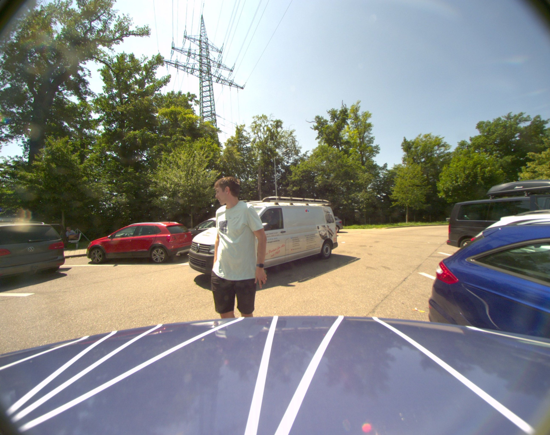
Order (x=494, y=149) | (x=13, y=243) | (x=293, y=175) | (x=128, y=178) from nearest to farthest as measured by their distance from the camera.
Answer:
(x=13, y=243) < (x=128, y=178) < (x=293, y=175) < (x=494, y=149)

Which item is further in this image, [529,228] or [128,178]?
[128,178]

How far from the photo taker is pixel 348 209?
30020 millimetres

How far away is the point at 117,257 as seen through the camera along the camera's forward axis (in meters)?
6.94

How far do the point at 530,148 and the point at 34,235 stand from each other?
76.6m

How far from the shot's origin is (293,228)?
5.58 metres

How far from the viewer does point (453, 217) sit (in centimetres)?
693

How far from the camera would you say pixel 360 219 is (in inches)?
1381

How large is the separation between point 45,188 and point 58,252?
29.5 ft

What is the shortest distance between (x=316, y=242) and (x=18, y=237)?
8575mm

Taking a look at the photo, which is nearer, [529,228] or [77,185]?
[529,228]

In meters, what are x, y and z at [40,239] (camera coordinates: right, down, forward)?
(-6.89, 0.59, 5.65)

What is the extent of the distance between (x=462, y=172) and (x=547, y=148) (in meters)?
11.4

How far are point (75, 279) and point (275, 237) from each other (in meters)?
6.21

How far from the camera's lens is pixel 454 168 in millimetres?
25246

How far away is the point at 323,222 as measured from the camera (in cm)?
675

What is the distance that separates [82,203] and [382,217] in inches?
1553

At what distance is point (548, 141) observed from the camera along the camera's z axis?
13.8 metres

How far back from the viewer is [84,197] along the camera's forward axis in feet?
40.4

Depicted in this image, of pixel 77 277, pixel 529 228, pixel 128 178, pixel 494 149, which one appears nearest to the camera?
pixel 529 228

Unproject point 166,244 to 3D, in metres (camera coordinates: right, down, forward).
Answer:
(-3.77, 0.85, 6.67)

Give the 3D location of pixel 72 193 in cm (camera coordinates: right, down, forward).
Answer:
(-1250, -158, 1185)

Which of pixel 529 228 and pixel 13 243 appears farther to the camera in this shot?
pixel 13 243
